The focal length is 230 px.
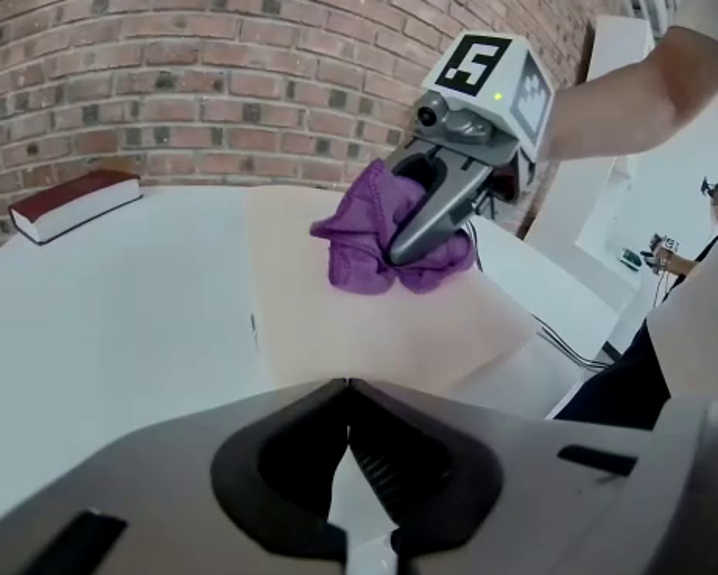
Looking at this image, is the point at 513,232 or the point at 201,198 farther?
the point at 513,232

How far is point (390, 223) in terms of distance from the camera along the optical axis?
168 millimetres

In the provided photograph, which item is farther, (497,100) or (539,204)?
(539,204)

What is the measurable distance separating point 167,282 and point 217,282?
0.06 m

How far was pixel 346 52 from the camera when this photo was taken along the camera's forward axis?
39.7cm

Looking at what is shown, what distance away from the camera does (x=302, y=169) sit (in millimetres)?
549

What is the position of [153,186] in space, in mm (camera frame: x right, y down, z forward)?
(-480, -228, 410)

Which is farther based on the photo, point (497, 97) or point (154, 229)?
point (154, 229)

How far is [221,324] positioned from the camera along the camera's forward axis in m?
0.20

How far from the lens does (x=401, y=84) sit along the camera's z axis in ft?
1.62

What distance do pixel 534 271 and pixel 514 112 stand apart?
1.704 feet

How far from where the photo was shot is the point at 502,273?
445mm

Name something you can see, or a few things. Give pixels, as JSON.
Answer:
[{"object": "brick wall", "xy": [240, 13]}]

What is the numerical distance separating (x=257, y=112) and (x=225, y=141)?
0.322 ft

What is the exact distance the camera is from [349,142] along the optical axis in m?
0.55

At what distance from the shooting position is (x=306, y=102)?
44.5 centimetres

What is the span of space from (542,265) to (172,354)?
2.566ft

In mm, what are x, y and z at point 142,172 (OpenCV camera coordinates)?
(-496, -254, 382)
